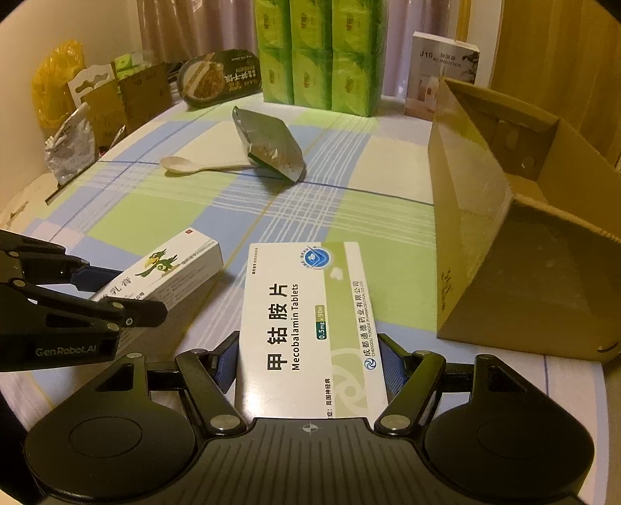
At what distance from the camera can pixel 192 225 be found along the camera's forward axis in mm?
296

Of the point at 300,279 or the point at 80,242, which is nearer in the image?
the point at 300,279

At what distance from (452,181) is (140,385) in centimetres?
25.9

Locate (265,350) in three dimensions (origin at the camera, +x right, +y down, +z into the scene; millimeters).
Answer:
(-19, 36, 125)

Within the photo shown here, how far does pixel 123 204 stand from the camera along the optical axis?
33.1 cm

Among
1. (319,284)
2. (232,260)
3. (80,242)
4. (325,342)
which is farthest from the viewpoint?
(80,242)

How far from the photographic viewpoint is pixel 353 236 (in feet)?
0.92

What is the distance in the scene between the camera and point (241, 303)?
0.23 m

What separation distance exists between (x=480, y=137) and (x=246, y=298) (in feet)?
0.58

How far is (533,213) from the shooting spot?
10.9 cm

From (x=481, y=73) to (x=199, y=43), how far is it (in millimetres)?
1503

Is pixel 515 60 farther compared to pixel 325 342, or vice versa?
pixel 515 60

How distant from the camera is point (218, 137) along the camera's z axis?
446 millimetres

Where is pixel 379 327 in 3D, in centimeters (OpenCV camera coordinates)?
(5.3, 4.4, 21.3)

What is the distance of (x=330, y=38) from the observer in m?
0.41

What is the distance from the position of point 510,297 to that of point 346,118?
0.46m

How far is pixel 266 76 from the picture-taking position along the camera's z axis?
20.30 inches

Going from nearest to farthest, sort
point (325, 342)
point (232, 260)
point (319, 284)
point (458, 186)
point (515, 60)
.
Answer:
1. point (325, 342)
2. point (319, 284)
3. point (458, 186)
4. point (232, 260)
5. point (515, 60)

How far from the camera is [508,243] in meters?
0.13

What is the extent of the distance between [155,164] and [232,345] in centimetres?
40.3

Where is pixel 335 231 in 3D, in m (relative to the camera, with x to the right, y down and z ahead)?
(0.027, -0.037, 0.286)

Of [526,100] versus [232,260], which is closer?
[232,260]

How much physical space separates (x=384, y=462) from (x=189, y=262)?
0.618 ft
